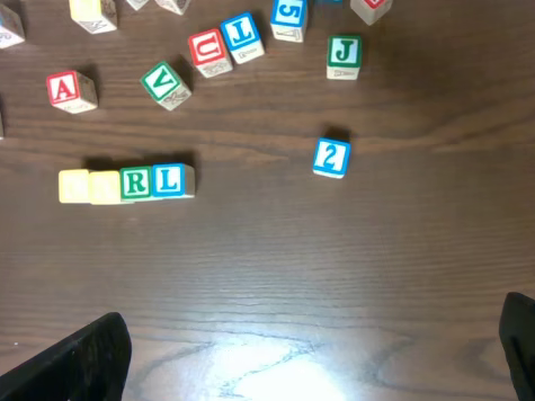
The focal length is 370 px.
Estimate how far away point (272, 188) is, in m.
0.36
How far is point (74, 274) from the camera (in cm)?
37.0
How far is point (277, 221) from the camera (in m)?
0.36
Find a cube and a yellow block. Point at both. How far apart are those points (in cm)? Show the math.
Cube: pixel (240, 29), depth: about 33.8 cm
Yellow block: pixel (72, 178), depth: about 34.2 cm
Offset across the image: about 21.0 cm
Depth offset = 34.2 - 33.8 = 0.4 cm
Total distance = sqrt(offset across the image^2 + depth offset^2) = sqrt(21.0^2 + 0.4^2) = 21.0 cm
